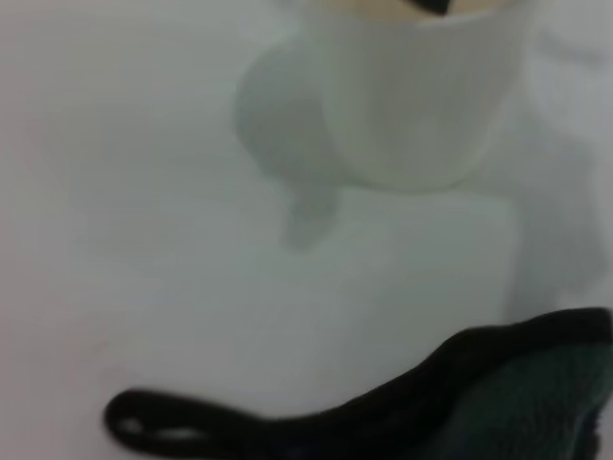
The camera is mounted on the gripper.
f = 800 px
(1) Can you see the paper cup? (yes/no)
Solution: Yes
